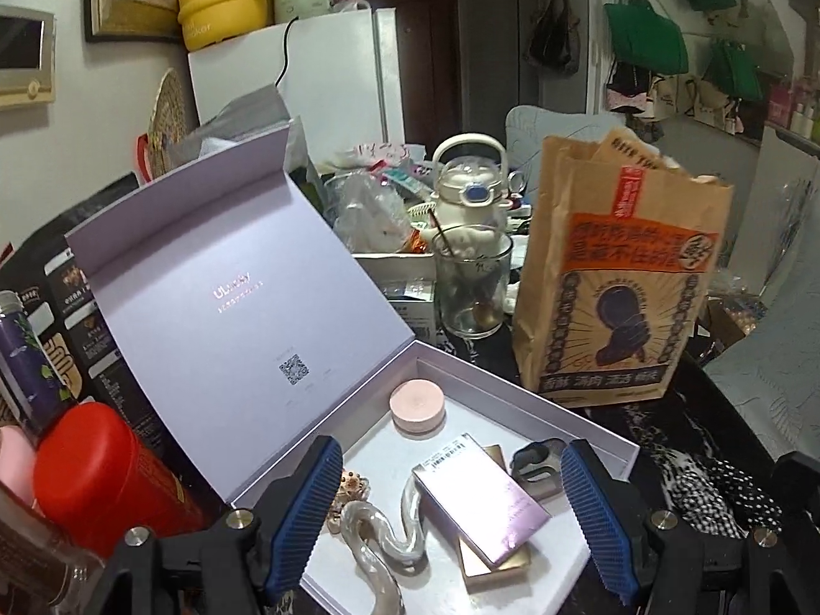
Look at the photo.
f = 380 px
Along the image's vertical axis, the purple carton located at (481, 496) is displaced from the white bottle in this direction: down.
In terms of distance from the viewer, the pearly wavy hair clip is, compared with the white bottle, closer.
the white bottle is the destination; in depth from the camera, the small grey case located at (533, 462) goes farther
the depth move for the white bottle to reach the gold box located at (505, 569), relative to the camera, is closer
In the frame, the brown paper bag located at (624, 289) relative to the white bottle is on the right.
